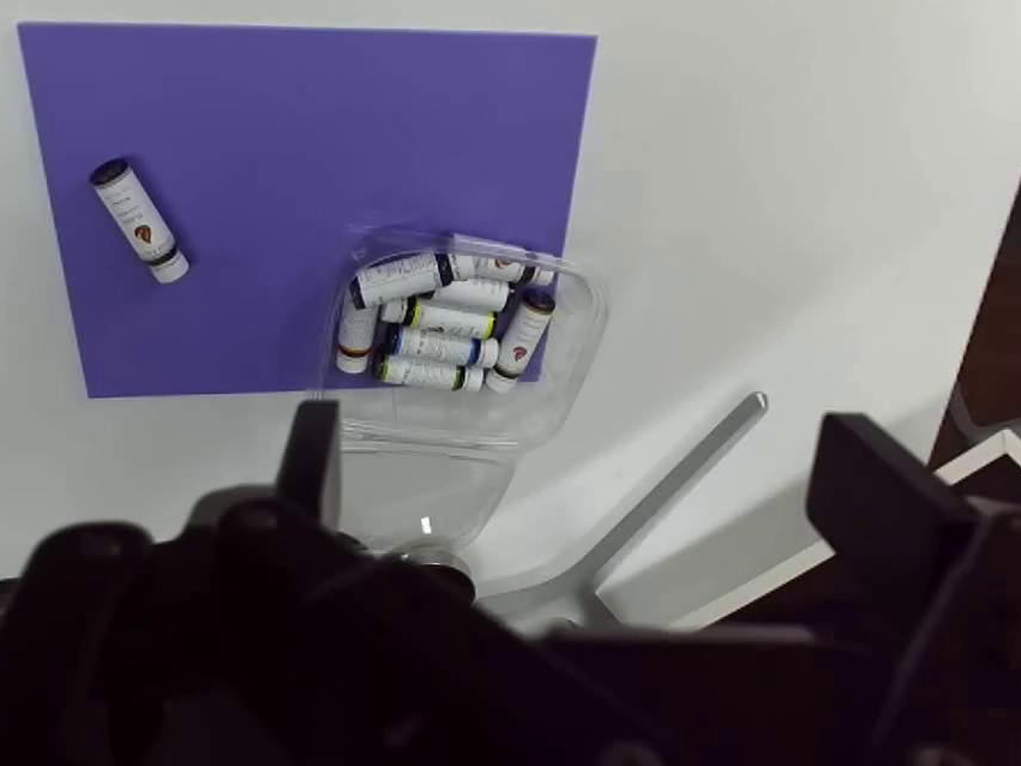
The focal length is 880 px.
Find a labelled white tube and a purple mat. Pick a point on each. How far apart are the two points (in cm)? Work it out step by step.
Labelled white tube: at (139, 216), depth ~ 52.0 cm
Purple mat: at (316, 130), depth ~ 52.8 cm
Gap across the image ~ 11.6 cm
Depth gap = 52.8 - 52.0 = 0.8 cm
Straight-line distance = sqrt(gap across the image**2 + depth gap**2) = sqrt(11.6**2 + 0.8**2) = 11.6 cm
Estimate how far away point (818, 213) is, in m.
0.63
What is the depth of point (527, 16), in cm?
50.9
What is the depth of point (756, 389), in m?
0.72
